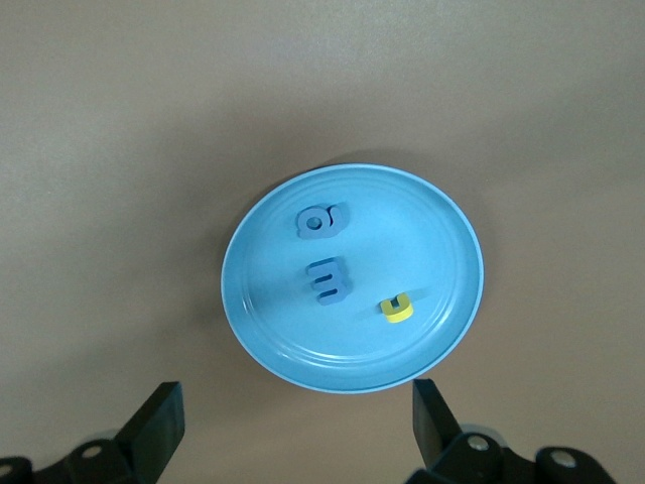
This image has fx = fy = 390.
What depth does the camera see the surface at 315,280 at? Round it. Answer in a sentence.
The distance from the camera to the surface at 315,280 is 31 centimeters.
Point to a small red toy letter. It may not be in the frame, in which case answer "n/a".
n/a
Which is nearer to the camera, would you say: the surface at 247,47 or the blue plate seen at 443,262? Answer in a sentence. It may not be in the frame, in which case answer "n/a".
Of the surface at 247,47 and the blue plate seen at 443,262, nearest the camera position is the surface at 247,47.
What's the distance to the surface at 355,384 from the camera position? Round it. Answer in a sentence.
The surface at 355,384 has a depth from the camera of 34 centimeters.
